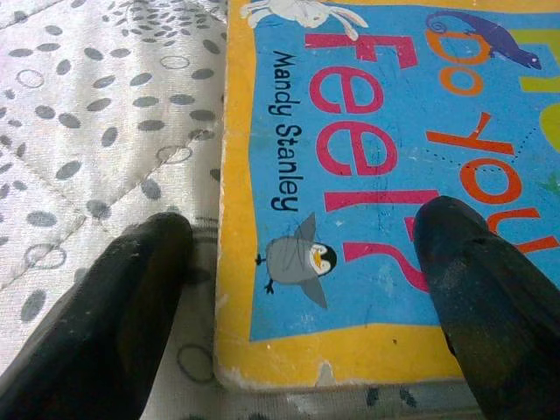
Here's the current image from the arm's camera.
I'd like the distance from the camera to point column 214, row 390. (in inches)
3.4 inches
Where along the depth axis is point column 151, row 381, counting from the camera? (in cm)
7.6 centimeters
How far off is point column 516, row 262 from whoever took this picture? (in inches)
2.6 inches
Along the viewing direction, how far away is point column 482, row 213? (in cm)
10.9 centimeters
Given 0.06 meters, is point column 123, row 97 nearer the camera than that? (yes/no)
no
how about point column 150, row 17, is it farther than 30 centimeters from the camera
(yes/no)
no
